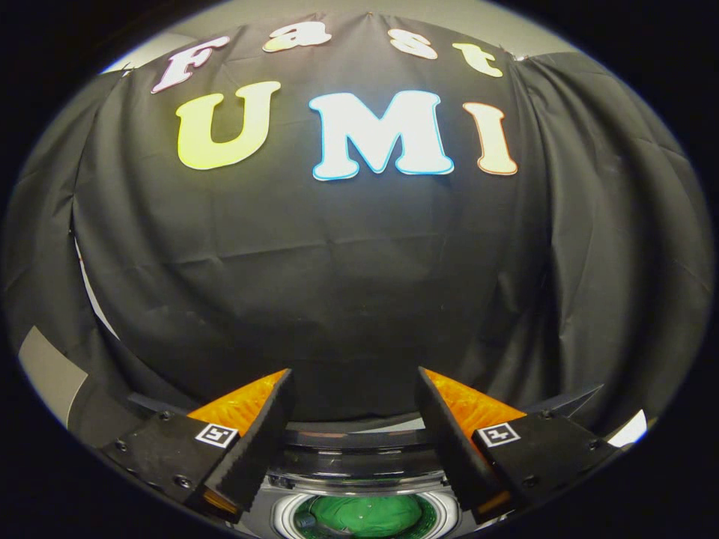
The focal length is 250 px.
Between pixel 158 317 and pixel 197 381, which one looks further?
pixel 197 381

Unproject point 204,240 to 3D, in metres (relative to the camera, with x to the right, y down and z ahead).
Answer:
(-0.422, -0.095, 0.572)

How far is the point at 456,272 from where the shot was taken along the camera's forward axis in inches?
26.41

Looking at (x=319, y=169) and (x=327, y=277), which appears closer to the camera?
(x=319, y=169)

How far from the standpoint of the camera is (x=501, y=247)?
673 mm

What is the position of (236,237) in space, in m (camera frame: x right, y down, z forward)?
(-0.324, -0.099, 0.584)

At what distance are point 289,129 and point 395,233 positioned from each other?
427 millimetres

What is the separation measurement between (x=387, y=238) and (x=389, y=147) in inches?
10.77

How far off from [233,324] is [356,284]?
397mm

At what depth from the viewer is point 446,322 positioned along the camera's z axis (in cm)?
72.2

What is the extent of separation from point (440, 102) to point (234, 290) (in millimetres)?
848

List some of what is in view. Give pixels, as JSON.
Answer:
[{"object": "lid", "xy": [361, 438]}, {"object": "washing machine", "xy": [365, 479]}]

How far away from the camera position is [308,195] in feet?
1.885

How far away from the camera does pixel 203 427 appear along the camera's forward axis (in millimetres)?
59

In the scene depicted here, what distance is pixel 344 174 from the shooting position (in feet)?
1.847

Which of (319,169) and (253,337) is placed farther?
(253,337)

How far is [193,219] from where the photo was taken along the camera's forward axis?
550 mm

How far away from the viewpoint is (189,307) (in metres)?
0.622
